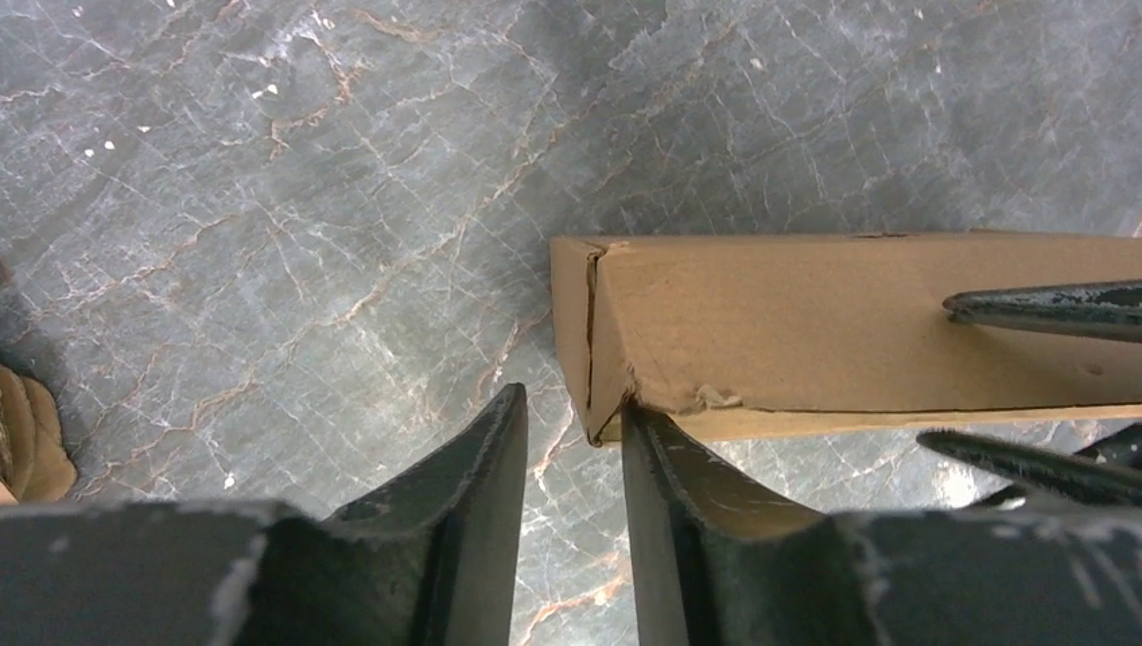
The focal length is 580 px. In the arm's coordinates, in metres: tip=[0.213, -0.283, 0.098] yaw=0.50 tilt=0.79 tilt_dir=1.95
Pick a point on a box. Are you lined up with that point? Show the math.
Box: at (766, 335)
Where the gripper would land if lowered straight down: (547, 348)
Offset right in the picture: about 0.040 m
Offset up in the picture: about 0.018 m
Picture right, in the arm's axes = (cos(yaw), sin(yaw)) = (cos(0.50), sin(0.50)) = (0.878, 0.479)
Picture up, in the arm's axes = (-sin(yaw), cos(yaw)) = (-0.479, 0.878)
Move = offset right * picture right + offset up * picture up = 0.040 * (0.878, 0.479) + 0.018 * (-0.479, 0.878) = (0.026, 0.035) m
Target = tip + move = (0.213, -0.283) + (0.026, 0.035) = (0.239, -0.248) m
Length of the move = sqrt(0.026^2 + 0.035^2) = 0.044 m
Lined up (within 0.02 m)? 0.044 >= 0.02, so no
